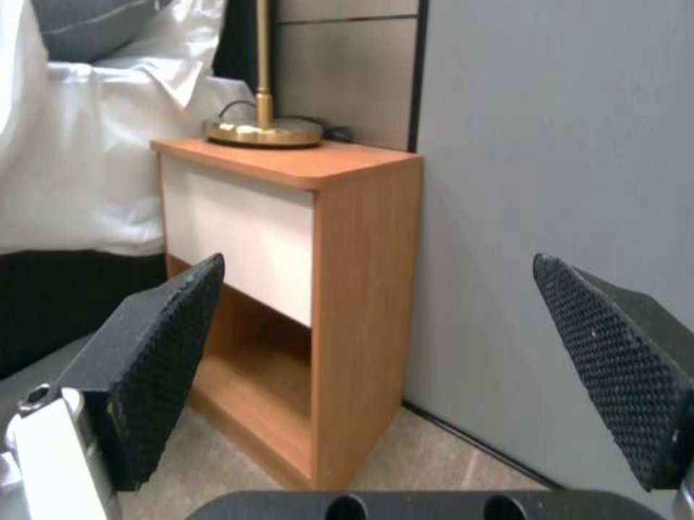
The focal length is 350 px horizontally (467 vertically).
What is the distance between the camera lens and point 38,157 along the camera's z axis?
1.675 ft

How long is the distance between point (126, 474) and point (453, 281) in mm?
670

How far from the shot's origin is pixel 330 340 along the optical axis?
521mm

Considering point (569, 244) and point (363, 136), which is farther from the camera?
point (363, 136)

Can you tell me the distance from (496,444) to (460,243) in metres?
0.319

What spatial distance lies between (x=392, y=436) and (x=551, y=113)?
54.5 centimetres

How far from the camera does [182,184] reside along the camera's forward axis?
608 mm

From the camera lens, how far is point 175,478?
0.644 metres

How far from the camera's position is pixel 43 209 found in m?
0.523

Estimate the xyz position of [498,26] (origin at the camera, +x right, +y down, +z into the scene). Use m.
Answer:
(0.244, -0.284, 0.569)

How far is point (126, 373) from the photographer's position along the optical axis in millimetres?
73

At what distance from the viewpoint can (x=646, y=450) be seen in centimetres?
7.6

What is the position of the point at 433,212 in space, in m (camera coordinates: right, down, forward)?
(0.167, -0.068, 0.691)

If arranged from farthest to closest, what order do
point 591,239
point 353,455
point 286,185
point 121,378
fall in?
point 353,455
point 591,239
point 286,185
point 121,378

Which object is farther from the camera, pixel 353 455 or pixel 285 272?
pixel 353 455

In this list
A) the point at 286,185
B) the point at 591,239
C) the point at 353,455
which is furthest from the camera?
the point at 353,455

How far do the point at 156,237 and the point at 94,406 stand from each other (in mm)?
676

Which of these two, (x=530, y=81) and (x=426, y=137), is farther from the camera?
(x=426, y=137)

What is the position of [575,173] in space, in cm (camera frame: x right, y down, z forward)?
(35.5, -10.0, 54.8)

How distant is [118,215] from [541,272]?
2.245 feet

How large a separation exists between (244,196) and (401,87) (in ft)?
1.152

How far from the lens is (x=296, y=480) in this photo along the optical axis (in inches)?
24.08

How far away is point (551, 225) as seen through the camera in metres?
0.580
